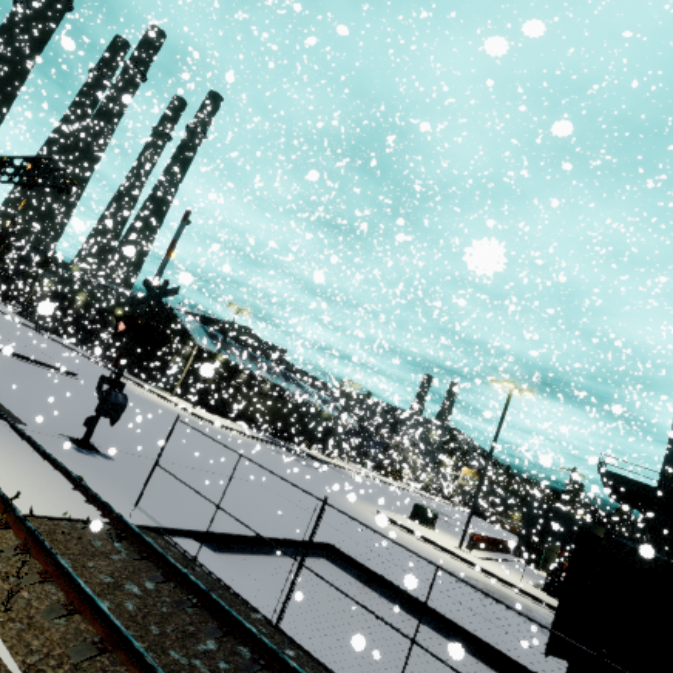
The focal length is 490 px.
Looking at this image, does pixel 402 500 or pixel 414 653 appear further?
pixel 402 500

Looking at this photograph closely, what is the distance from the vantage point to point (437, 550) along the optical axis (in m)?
27.6

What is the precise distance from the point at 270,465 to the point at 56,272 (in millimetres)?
50902

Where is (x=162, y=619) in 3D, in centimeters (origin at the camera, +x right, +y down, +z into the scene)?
(-234, 371, 667)

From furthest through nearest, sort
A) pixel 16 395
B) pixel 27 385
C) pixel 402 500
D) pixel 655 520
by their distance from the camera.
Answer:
pixel 402 500, pixel 655 520, pixel 27 385, pixel 16 395

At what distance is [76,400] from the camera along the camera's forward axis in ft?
70.9

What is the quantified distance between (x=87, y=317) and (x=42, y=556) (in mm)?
56847

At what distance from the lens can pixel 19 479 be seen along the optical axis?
8.85m

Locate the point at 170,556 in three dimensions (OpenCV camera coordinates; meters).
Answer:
(-2.99, 3.86, 8.88)

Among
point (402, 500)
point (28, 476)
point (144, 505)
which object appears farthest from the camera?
point (402, 500)

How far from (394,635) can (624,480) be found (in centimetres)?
2599

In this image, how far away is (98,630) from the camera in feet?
18.5

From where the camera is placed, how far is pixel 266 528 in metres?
13.9

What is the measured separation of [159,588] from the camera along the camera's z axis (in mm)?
7492

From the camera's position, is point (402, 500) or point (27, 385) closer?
point (27, 385)

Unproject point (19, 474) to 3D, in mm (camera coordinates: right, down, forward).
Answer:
(-6026, 2583, 9068)

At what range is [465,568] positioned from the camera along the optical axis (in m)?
25.7

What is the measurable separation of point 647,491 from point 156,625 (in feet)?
118

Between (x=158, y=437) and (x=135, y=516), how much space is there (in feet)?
42.0

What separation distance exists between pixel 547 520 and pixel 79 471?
136 feet

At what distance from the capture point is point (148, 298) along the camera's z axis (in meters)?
14.1

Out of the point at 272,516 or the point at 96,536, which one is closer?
the point at 96,536

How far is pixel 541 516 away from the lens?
4393cm
